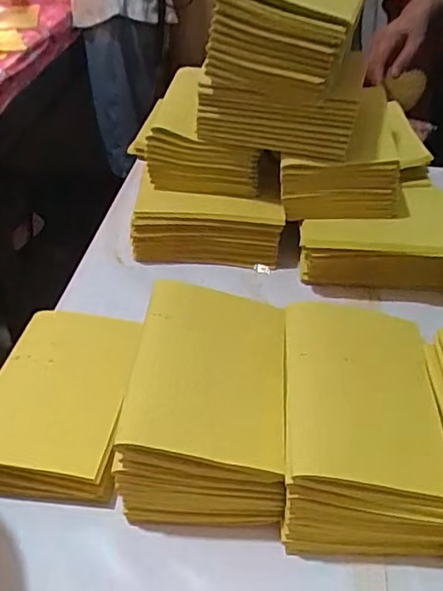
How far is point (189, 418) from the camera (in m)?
0.39
